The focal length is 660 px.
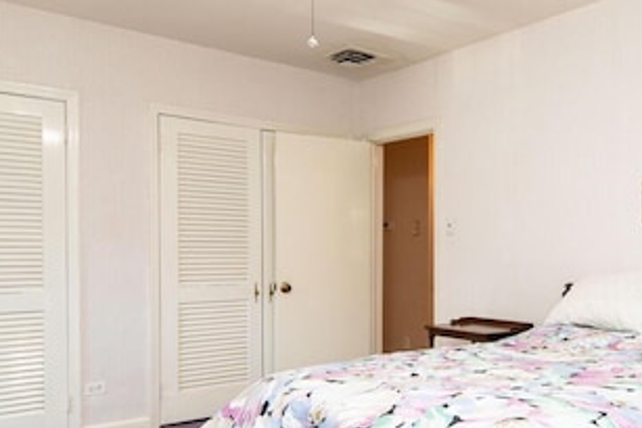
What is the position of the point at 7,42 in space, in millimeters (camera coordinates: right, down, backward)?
(-1663, -914, -3997)

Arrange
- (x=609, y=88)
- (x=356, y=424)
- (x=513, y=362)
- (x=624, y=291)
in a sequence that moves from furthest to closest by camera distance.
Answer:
(x=609, y=88), (x=624, y=291), (x=513, y=362), (x=356, y=424)

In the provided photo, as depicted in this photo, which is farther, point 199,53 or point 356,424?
point 199,53

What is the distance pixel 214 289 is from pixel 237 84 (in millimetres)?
1401

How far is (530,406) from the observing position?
1508 millimetres

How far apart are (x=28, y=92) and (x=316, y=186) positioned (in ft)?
6.12

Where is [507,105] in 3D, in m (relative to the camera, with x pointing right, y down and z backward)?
(1.15, -0.66, -3.96)

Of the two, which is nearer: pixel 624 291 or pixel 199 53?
pixel 624 291

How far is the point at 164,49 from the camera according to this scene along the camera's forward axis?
4.47 metres

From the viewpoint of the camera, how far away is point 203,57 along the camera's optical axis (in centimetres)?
460

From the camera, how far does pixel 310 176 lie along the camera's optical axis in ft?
16.1

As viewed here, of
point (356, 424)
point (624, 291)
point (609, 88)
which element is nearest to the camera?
point (356, 424)

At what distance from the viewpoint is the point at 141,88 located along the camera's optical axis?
439 centimetres

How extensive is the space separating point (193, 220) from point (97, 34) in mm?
1223

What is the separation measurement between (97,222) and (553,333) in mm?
2741

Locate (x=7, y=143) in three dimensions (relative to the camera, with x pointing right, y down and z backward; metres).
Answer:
(-1.68, -0.37, -3.98)

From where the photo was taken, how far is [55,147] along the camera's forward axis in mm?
4108

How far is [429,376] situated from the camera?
1.95 m

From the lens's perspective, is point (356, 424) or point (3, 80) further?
point (3, 80)

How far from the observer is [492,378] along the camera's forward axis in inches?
74.3

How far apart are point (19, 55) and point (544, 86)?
9.62 feet

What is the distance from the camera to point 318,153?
4.94 metres

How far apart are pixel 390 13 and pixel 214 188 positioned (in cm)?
166
